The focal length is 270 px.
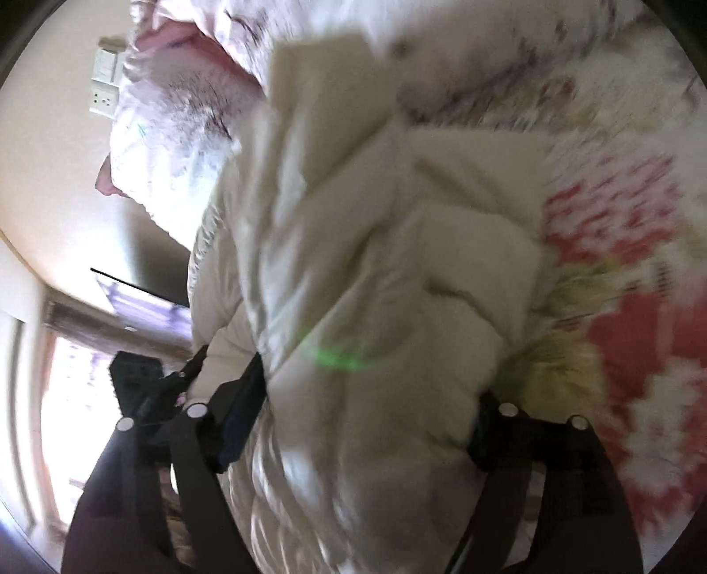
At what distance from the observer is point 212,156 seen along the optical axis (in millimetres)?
275

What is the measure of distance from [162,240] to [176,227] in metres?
0.419

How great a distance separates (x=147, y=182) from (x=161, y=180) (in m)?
0.054

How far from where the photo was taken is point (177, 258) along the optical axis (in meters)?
0.804

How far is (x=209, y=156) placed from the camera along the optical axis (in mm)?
276

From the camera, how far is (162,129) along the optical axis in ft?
0.811

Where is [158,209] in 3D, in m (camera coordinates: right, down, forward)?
(-0.370, -0.150, 0.406)

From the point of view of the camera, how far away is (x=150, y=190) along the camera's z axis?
36.5 cm

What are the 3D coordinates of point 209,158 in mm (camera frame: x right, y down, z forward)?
(-179, -164, 279)

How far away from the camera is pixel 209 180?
0.311 meters

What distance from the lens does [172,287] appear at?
0.862m

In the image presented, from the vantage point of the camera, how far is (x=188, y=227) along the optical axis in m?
0.419

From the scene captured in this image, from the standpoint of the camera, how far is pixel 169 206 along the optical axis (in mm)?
387

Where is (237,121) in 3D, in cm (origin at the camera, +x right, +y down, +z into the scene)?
(-12.7, -18.6, 23.9)
